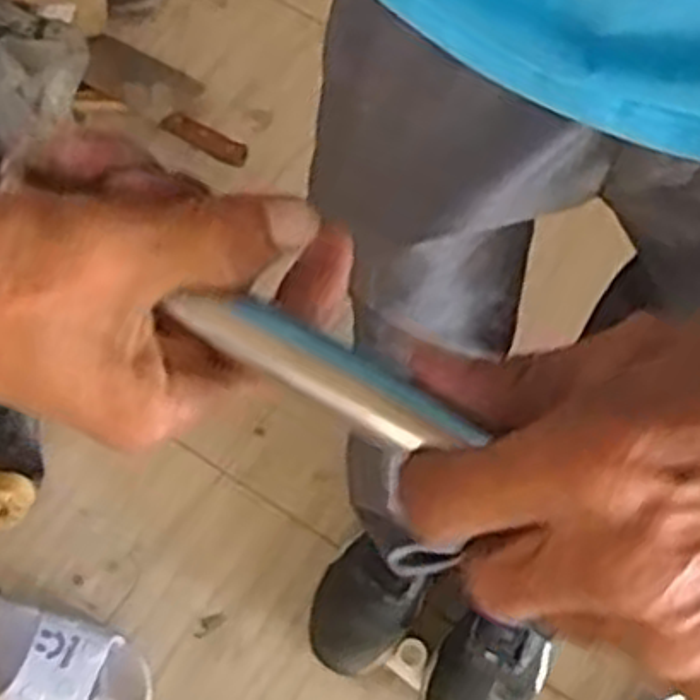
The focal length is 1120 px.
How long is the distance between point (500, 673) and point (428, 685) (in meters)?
0.07

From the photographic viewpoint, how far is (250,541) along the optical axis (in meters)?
1.18

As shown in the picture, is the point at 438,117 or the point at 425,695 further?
the point at 425,695

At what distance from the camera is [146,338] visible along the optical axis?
11.69 inches

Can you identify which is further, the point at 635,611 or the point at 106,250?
the point at 106,250

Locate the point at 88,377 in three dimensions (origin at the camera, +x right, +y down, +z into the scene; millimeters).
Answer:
(-67, 7, 287)

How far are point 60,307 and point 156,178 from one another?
1.91 inches

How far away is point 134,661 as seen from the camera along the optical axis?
1.11 meters

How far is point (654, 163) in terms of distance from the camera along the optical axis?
0.54 meters

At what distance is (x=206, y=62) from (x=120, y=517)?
0.75 metres

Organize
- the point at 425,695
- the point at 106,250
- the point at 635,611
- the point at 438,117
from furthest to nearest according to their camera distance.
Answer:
the point at 425,695
the point at 438,117
the point at 106,250
the point at 635,611

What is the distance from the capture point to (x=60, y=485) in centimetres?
120.4

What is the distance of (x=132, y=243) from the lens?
10.98 inches

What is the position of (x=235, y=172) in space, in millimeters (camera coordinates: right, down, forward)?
(-144, -226, 1405)

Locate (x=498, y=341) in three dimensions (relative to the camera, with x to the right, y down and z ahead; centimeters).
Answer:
(10.6, -0.7, 78.9)

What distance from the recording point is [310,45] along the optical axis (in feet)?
5.60

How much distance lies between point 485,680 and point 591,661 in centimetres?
11.7

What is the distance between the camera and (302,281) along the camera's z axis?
0.33m

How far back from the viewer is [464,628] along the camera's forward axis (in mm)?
1107

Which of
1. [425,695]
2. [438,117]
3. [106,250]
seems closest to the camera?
[106,250]

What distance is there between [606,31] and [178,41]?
124.9 centimetres

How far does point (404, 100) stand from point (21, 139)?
847mm

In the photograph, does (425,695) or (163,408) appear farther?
(425,695)
